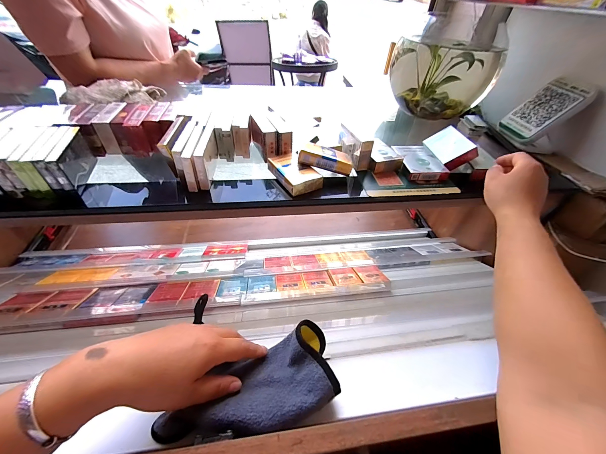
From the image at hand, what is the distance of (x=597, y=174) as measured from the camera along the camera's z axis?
19.66 inches

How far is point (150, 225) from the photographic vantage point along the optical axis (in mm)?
895

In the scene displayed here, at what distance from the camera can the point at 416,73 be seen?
62.3cm

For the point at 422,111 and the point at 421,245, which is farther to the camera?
the point at 421,245

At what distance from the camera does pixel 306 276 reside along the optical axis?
0.537 metres

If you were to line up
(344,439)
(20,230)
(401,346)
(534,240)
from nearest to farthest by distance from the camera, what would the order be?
(344,439) < (534,240) < (401,346) < (20,230)

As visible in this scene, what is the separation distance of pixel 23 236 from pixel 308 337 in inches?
32.26

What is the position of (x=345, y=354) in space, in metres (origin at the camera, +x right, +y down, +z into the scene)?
(0.057, 0.172, 0.343)

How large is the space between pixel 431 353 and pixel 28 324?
605 mm

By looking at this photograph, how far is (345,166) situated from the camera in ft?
1.320

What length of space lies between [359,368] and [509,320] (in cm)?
17.4

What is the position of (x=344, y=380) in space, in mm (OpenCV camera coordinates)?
(50, 185, 309)

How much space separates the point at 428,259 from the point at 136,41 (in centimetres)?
92.0

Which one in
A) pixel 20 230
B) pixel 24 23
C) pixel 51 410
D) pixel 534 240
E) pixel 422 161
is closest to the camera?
pixel 51 410

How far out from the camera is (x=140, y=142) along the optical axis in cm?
42.4

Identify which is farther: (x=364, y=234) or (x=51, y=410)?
(x=364, y=234)

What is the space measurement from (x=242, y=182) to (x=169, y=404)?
1.180ft

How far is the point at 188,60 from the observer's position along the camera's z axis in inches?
30.29

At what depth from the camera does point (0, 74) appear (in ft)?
2.057

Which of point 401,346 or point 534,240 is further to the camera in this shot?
point 401,346

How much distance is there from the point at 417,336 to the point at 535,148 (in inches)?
21.63

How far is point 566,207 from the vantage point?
0.492m

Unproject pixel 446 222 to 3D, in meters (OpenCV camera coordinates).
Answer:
(0.442, -0.014, 0.789)
